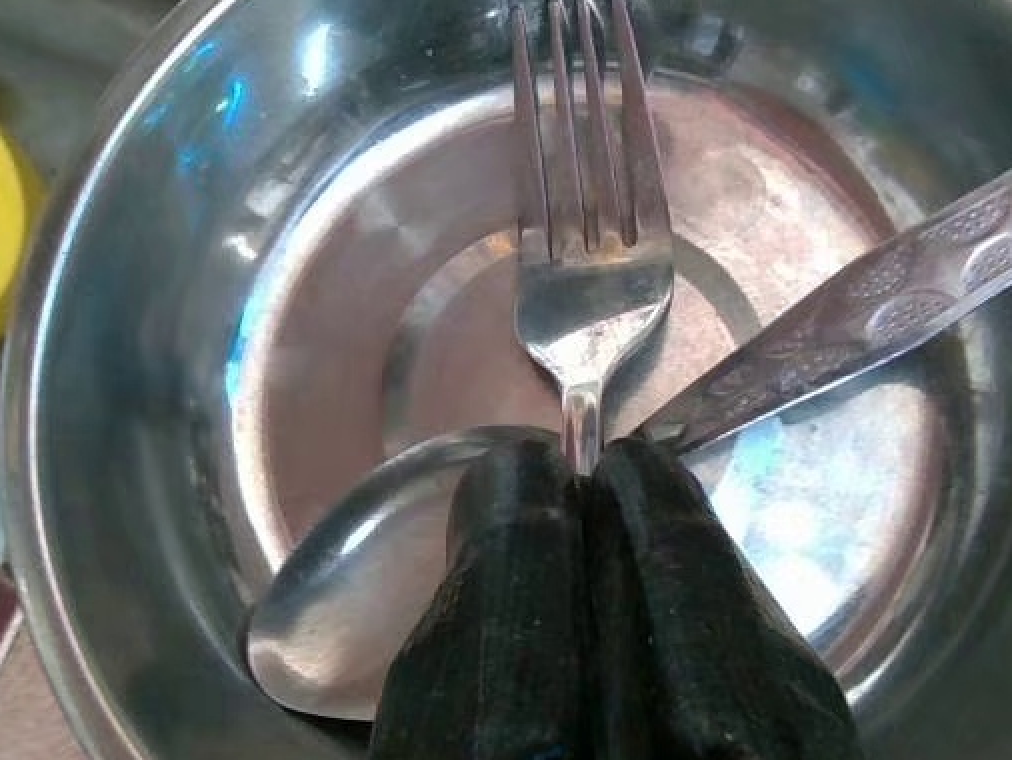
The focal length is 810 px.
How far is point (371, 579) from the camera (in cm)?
12.2
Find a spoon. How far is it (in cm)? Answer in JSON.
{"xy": [341, 615], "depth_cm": 12.2}
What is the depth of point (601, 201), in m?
0.136
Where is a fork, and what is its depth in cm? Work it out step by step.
Location: (585, 245)
Opposite edges: (519, 232), (671, 229)
Apparent span = √((671 - 519)² + (232 - 229)²) = 152 px
Actual span ≈ 2.6 cm
Distance = focal length · actual span / apparent span = 810 · 2.6 / 152 = 13.9 cm
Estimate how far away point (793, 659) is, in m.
0.063
